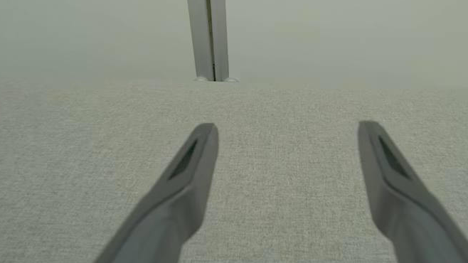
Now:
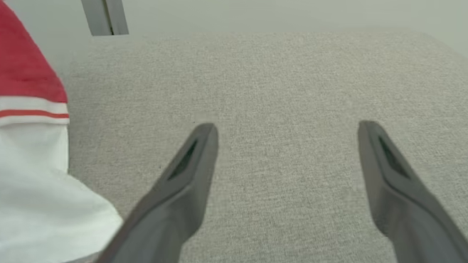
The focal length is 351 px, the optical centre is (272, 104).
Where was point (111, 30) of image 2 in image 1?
[213, 72]
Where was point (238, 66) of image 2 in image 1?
[351, 131]
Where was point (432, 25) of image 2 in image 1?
out of view
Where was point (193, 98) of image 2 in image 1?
[312, 162]
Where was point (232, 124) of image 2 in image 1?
[354, 196]
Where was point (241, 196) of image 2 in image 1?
out of view
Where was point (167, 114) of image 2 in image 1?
[289, 177]
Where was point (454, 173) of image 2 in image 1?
out of view
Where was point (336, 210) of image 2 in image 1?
out of view
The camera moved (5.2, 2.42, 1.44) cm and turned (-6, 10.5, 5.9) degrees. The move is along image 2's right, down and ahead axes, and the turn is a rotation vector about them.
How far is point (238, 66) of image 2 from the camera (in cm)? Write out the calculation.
Same point in image 1: (351, 131)
Lens distortion: small
Without the rotation = (351, 131) rotated by (6, -10.5, -5.9) degrees = (286, 89)
Disparity in x = 286 - 238 = 48 px
Pixels from centre = 286 - 272 = 14 px
Depth = (focal length · move right - pixels from centre · move ahead) / disparity = (351 · 5.2 - 14 · 1.44) / 48 = (1825.2 - 20.16) / 48 = 1805.04 / 48 = 37.6 cm
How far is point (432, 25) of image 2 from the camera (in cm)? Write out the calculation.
Same point in image 1: out of view, so can't triangulate
Depth ≈ 85.5 cm
